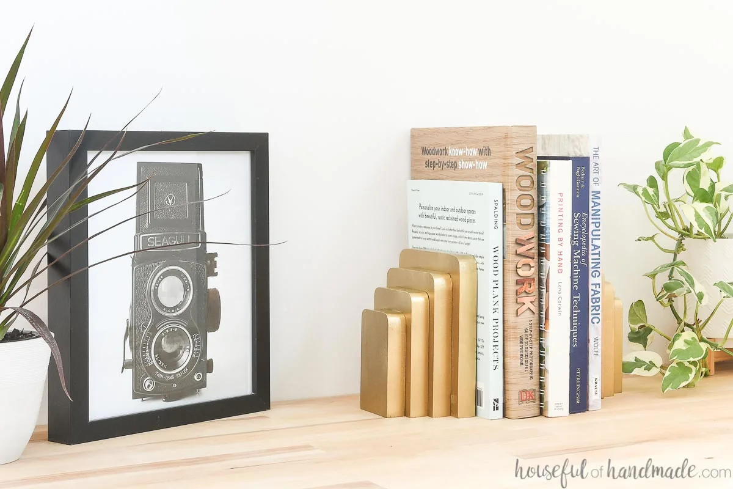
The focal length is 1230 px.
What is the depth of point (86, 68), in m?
1.205
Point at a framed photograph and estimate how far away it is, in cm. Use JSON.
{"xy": [159, 282], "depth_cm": 117.9}
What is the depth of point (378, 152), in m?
1.345
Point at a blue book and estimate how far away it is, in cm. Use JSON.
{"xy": [579, 279], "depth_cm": 124.4}
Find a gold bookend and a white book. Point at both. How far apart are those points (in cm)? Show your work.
Gold bookend: at (458, 319), depth ≈ 121.5 cm
White book: at (594, 280), depth ≈ 125.7 cm
Gap in the image plane ≈ 14.7 cm
Depth gap = 125.7 − 121.5 = 4.2 cm
Straight-line distance = √(gap in the image plane² + depth gap²) = √(14.7² + 4.2²) = 15.3 cm
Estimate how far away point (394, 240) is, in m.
1.365
